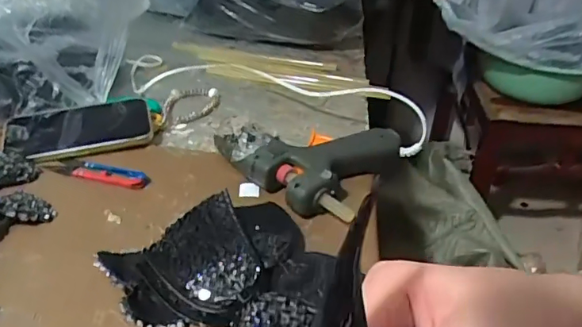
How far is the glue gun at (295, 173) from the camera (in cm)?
54.7
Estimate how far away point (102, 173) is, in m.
0.536
